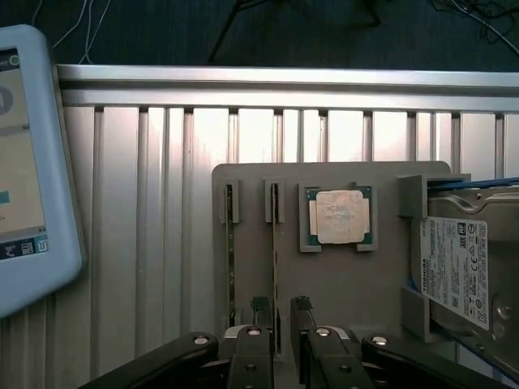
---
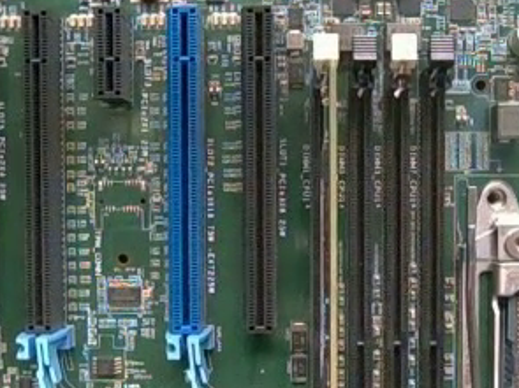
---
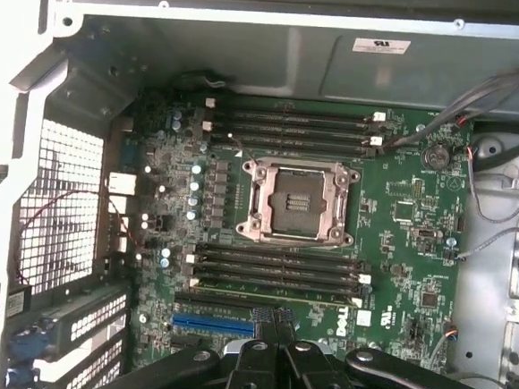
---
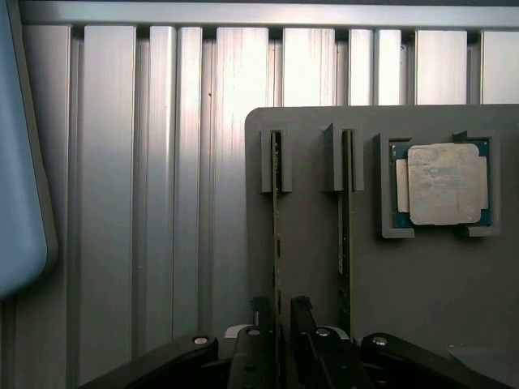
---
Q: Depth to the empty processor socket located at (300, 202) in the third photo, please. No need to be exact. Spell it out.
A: thirty-one centimetres
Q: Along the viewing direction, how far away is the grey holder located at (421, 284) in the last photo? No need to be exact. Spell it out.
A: eighteen centimetres
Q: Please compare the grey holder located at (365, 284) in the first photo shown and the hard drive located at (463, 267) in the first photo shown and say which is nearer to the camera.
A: the hard drive
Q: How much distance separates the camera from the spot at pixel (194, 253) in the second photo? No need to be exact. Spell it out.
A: nineteen centimetres
